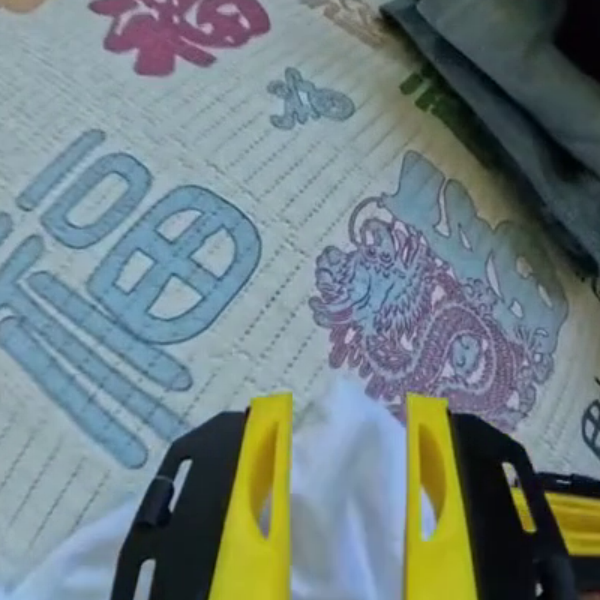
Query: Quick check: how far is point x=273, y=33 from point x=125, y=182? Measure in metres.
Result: 0.162 metres
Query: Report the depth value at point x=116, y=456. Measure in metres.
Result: 0.174 metres
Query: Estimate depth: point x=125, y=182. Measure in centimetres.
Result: 21.9 centimetres
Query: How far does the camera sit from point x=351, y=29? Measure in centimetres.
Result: 30.7 centimetres
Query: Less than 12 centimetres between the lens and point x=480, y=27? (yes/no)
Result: no
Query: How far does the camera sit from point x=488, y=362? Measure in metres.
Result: 0.237 metres
